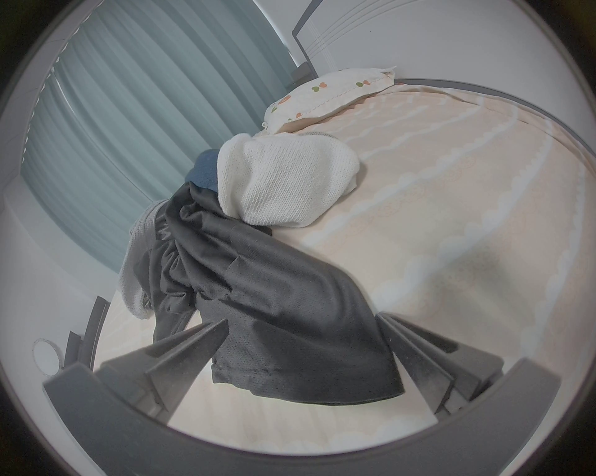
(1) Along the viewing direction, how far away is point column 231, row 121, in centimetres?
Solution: 101.7 cm
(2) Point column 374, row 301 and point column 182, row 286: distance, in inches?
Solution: 7.8 in
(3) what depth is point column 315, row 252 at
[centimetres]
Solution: 13.7 cm
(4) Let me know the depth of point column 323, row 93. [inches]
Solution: 13.8 in
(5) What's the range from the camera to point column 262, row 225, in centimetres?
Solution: 16.6 cm
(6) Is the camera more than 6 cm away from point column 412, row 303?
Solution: Yes
